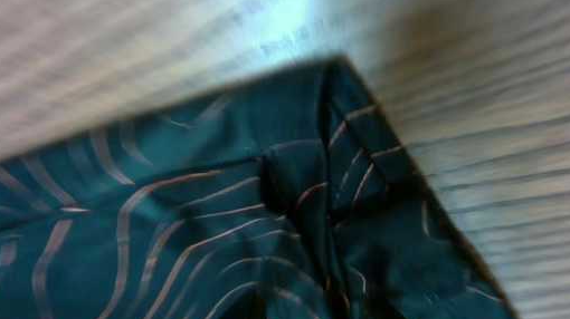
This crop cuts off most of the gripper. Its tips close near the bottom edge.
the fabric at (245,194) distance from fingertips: 5 cm
